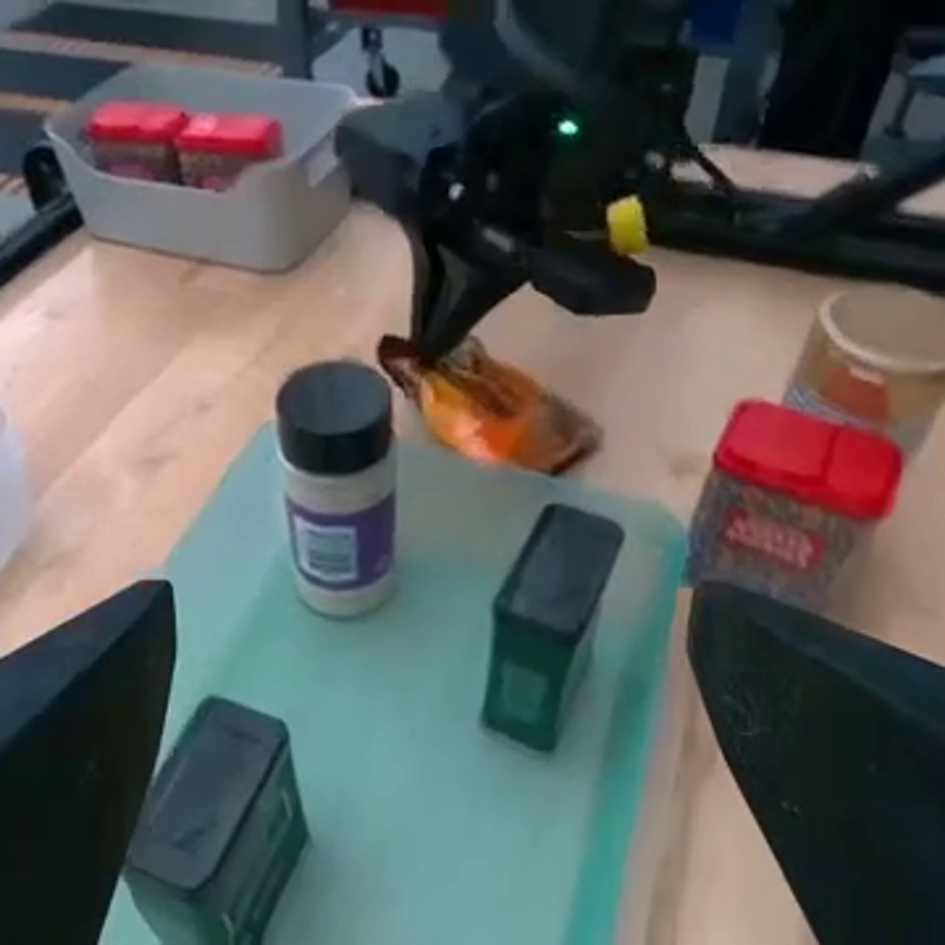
Query: Suppose a hand presses on the camera-view left side of the packet at column 486, row 416 and shoves it sideways; will the packet at column 486, row 416 go toward the gripper or away from the gripper?
Result: away from the gripper
Query: With image x growing to the right, if the target is the packet at column 486, row 416 and the gripper is at the dark-lidded jar, is the error (target x minus gripper x) positive or negative?
Result: positive
